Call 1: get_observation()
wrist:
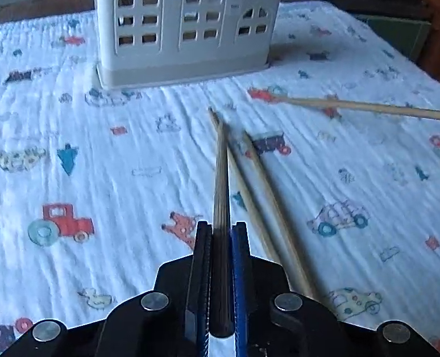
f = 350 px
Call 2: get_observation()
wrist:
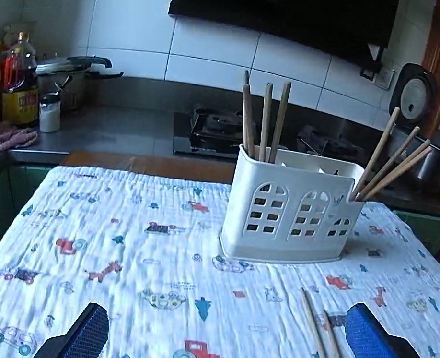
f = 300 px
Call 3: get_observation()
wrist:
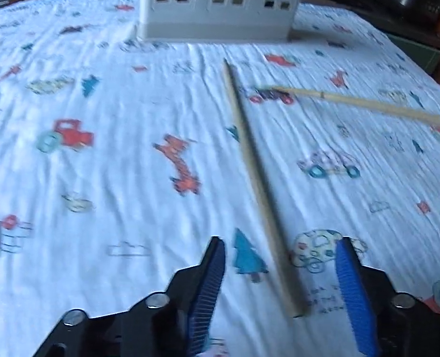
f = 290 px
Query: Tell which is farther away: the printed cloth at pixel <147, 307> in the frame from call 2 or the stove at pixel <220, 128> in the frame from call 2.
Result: Looks like the stove.
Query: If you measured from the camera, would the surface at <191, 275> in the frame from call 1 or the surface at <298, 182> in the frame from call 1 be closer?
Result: Should be the surface at <191, 275> in the frame from call 1.
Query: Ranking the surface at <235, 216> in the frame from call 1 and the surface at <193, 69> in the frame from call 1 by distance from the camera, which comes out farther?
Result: The surface at <193, 69> in the frame from call 1.
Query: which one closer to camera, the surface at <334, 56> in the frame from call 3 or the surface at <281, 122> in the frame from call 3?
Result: The surface at <281, 122> in the frame from call 3 is closer.
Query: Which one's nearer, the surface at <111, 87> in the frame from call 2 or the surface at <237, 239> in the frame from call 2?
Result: The surface at <237, 239> in the frame from call 2 is closer.
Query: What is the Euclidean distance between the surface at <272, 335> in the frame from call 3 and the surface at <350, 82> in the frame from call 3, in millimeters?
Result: About 278 mm apart.
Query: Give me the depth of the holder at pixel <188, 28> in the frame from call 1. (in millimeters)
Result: Around 309 mm.
